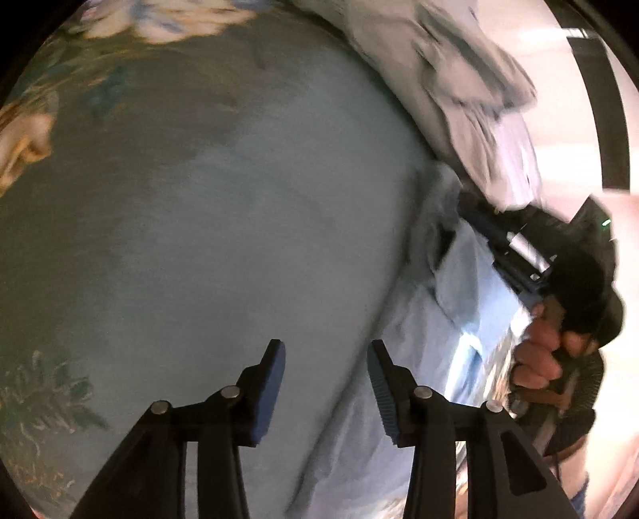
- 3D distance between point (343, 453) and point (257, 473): 8.6 centimeters
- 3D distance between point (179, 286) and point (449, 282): 24.3 centimeters
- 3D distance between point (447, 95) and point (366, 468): 40.5 centimeters
